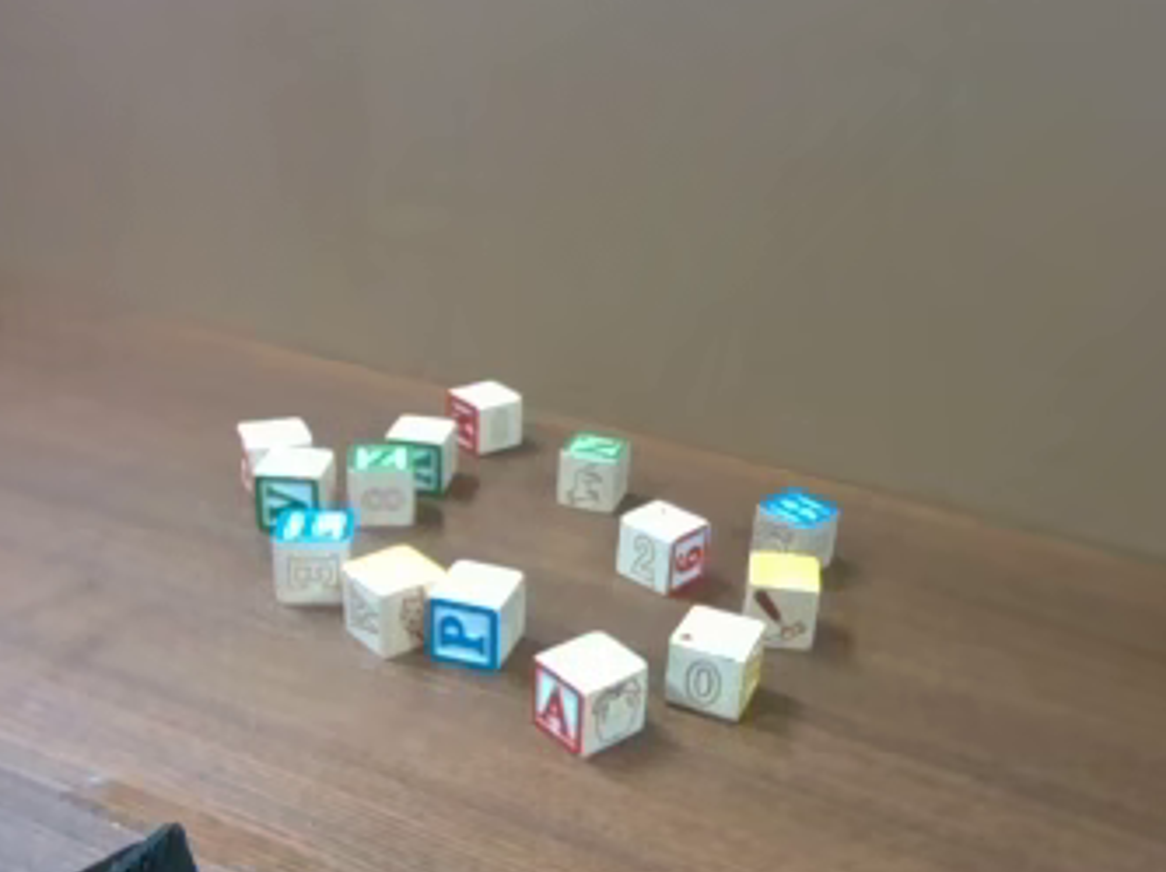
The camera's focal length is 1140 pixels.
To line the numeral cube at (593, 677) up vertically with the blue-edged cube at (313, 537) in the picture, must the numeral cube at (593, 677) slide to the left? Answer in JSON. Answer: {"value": "yes"}
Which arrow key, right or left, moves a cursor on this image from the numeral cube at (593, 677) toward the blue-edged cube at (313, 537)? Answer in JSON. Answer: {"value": "left"}
